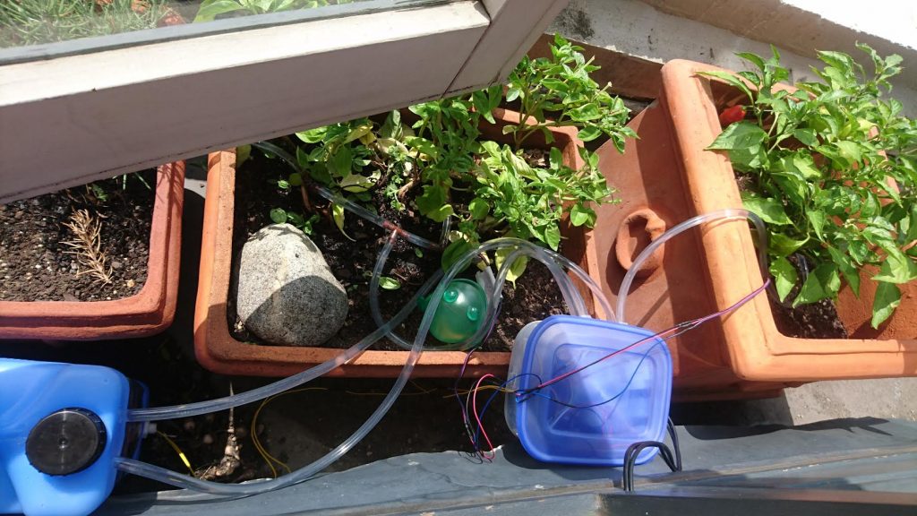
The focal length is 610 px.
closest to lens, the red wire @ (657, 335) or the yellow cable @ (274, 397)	the red wire
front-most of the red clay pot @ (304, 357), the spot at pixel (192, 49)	the spot at pixel (192, 49)
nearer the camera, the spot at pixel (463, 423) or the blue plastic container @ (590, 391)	the blue plastic container @ (590, 391)
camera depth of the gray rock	54.7 centimetres
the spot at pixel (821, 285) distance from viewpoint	60.0 centimetres
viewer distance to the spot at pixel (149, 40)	31.7 centimetres
